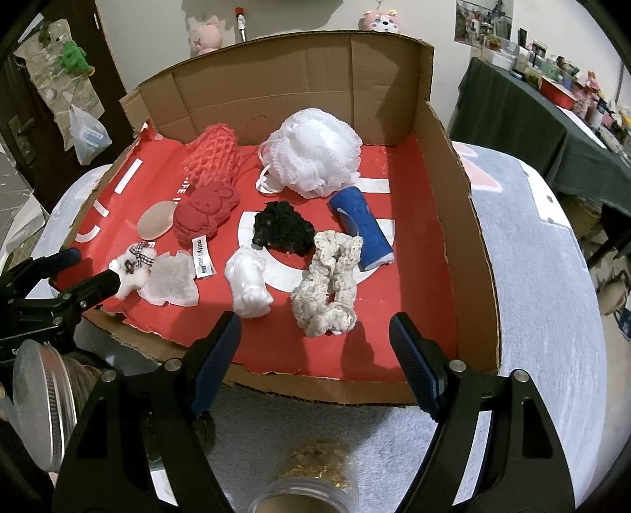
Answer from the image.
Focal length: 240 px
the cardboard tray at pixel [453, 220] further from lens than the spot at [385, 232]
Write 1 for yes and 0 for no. 0
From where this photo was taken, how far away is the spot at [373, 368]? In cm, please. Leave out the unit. 13.8
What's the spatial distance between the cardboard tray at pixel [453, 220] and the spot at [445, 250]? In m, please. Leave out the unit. 0.022
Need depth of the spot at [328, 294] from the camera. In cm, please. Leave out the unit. 15.4
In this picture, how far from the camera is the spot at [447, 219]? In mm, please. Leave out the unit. 148
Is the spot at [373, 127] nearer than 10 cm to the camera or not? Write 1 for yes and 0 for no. 0
